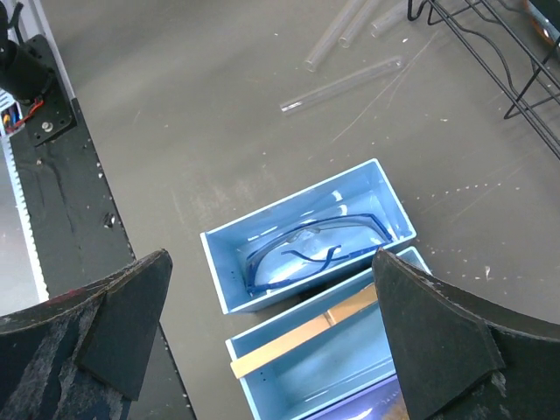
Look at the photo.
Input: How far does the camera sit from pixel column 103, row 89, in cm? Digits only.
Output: 48.8
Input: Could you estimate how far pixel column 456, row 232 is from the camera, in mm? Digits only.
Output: 328
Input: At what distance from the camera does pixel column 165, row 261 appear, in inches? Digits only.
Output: 5.6
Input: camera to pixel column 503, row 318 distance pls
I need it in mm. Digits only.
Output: 77
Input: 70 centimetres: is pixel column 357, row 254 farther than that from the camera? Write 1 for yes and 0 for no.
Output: 0
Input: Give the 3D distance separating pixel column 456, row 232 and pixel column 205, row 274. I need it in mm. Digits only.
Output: 260
